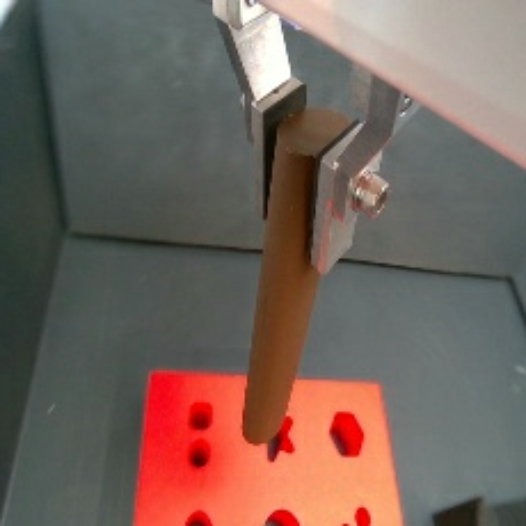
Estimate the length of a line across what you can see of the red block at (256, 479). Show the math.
Real span ≈ 22.6 cm
Endpoints: (140, 479), (394, 479)
Span in the image = 394 − 140 = 254 px
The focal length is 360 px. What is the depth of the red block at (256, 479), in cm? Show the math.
Distance from the camera = focal length × real span ÷ span in the image = 360 × 22.6 ÷ 254 = 32.0 cm
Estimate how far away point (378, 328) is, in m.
0.471
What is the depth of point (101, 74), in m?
0.389
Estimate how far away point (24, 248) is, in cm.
34.5
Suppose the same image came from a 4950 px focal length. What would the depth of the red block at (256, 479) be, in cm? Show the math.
Distance from the camera = focal length × real span ÷ span in the image = 4950 × 22.6 ÷ 254 = 440.4 cm
